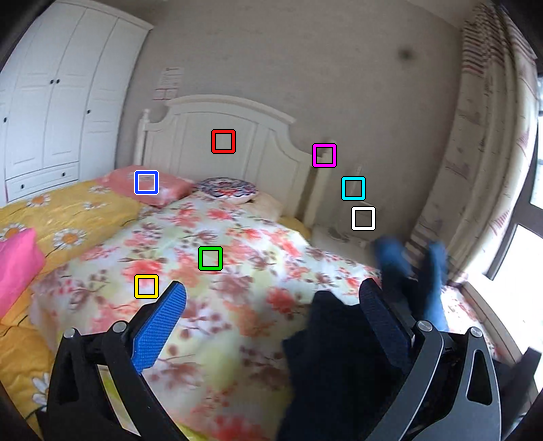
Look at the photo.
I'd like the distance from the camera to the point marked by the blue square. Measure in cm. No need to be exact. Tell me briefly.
Somewhere near 109 cm.

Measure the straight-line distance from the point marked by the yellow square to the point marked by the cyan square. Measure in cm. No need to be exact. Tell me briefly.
I get 123 cm.

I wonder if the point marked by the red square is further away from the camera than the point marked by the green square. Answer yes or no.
Yes.

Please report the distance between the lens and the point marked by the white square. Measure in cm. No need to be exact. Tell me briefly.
Depth: 128 cm.

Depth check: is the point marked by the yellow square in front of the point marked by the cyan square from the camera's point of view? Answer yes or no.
Yes.

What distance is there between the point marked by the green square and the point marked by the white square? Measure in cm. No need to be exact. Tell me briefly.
The distance is about 114 cm.

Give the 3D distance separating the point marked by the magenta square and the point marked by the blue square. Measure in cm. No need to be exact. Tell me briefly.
Straight line: 109 cm.

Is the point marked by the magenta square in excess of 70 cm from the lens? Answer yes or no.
Yes.

